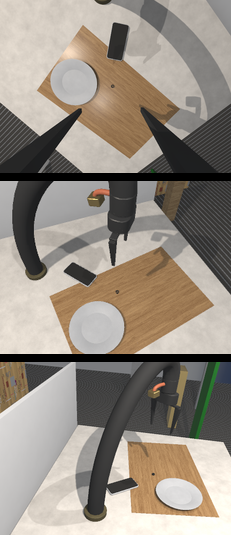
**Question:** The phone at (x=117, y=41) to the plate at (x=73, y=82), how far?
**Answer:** Roughly 25.8cm

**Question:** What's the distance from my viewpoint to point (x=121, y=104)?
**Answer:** Roughly 42.8cm

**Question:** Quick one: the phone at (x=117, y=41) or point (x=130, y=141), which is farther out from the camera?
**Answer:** Point (x=130, y=141)

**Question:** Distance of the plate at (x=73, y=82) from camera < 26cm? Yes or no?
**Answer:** No

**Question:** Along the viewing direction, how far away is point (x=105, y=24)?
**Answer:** Roughly 37.3cm

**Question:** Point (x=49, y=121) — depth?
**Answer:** Roughly 44.6cm

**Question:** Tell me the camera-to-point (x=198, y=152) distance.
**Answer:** Roughly 124.8cm

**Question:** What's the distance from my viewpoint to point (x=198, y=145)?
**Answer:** Roughly 123.2cm

